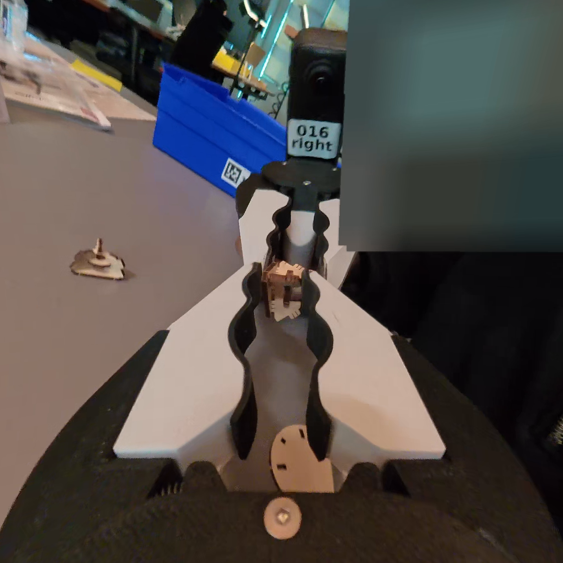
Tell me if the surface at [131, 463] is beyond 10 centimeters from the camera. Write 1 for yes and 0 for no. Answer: 0
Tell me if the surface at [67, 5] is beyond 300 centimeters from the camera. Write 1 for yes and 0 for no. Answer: 0
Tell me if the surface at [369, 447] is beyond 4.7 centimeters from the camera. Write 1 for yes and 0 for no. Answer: 1
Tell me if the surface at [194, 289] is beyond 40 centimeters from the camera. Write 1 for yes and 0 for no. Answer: 0
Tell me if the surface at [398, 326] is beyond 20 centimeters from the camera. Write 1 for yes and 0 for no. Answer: 1
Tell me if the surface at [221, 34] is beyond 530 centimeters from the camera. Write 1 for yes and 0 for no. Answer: 0
